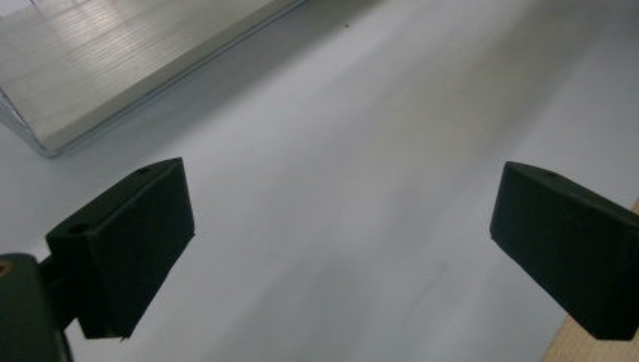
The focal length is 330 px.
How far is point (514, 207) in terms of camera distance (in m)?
0.088

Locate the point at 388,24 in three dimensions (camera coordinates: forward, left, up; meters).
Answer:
(0.235, -0.049, 0.113)

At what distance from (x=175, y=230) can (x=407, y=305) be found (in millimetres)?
96

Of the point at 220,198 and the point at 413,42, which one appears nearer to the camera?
the point at 220,198

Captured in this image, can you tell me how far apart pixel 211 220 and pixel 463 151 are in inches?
5.27

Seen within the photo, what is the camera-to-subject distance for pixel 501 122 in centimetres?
18.2

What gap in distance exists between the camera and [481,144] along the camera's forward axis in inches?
6.87

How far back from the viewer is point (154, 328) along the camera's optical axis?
134 millimetres

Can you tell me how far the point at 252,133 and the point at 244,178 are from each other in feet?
0.101

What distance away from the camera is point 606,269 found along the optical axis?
0.064 meters

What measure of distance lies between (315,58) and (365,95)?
49 mm

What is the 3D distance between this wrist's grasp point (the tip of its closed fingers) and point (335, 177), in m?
0.057

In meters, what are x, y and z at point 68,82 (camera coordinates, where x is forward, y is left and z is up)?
(0.200, 0.155, 0.061)

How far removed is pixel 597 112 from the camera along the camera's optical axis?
0.596 feet

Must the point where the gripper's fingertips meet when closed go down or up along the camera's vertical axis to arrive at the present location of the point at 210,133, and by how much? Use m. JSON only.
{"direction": "up", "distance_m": 0.030}

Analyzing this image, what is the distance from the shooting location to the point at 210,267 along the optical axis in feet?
0.482

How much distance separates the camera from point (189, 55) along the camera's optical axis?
0.209 metres

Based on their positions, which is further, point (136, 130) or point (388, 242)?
point (136, 130)

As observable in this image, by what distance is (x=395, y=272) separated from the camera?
0.461 ft

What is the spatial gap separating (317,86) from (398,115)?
5.4cm

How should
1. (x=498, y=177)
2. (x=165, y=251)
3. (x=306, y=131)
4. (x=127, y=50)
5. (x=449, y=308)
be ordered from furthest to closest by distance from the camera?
(x=127, y=50)
(x=306, y=131)
(x=498, y=177)
(x=449, y=308)
(x=165, y=251)

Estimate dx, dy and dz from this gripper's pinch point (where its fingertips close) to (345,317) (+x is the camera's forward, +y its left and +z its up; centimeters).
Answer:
(2.0, -0.1, -5.3)

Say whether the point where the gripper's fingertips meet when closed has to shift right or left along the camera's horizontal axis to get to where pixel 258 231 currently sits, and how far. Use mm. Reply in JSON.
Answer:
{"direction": "left", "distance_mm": 39}

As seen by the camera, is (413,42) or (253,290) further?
(413,42)

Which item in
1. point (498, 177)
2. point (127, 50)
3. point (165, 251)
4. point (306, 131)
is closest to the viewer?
point (165, 251)

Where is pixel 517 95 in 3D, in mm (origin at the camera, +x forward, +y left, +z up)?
(192, -117, 51)

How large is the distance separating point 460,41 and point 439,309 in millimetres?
179
